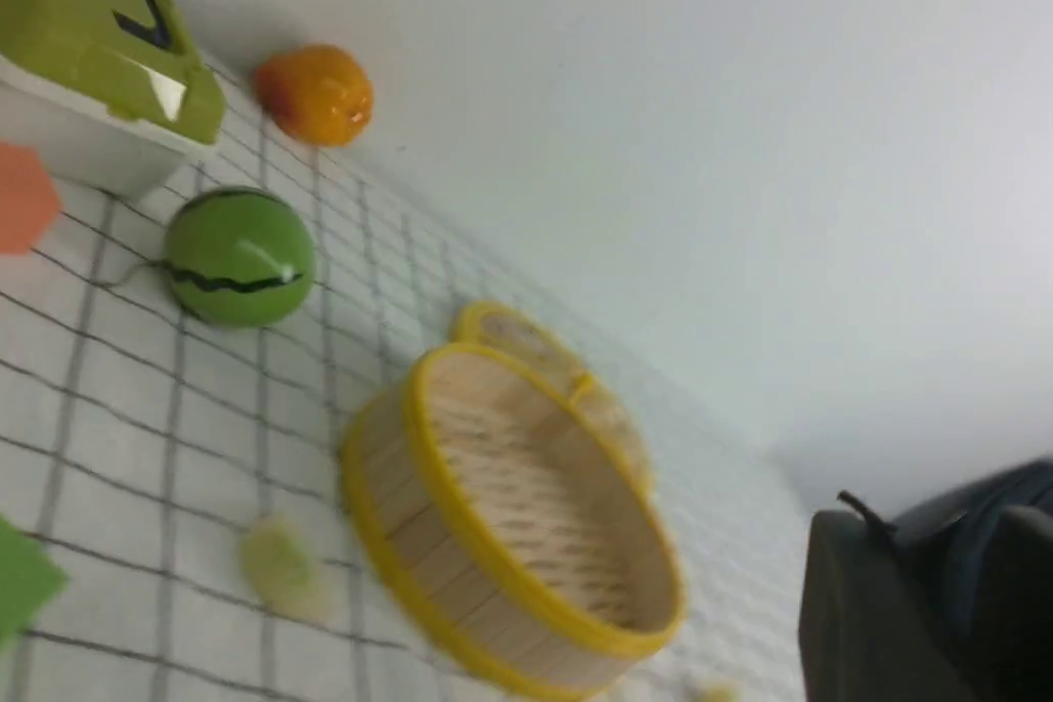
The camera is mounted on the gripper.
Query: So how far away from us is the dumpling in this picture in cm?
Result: That's 42.5 centimeters.
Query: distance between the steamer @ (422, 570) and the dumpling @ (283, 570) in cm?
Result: Roughly 7.2 centimeters in a straight line.
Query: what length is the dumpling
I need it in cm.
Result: It's about 5.2 centimeters long.
